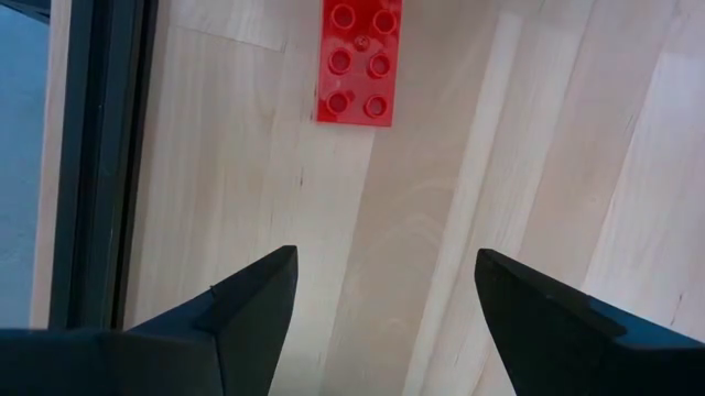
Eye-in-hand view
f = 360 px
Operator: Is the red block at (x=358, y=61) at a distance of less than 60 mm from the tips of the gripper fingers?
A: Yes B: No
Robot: B
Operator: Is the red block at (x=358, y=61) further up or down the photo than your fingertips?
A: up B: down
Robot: A
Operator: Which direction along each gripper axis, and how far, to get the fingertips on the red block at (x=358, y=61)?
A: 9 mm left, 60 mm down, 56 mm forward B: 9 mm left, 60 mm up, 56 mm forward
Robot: B
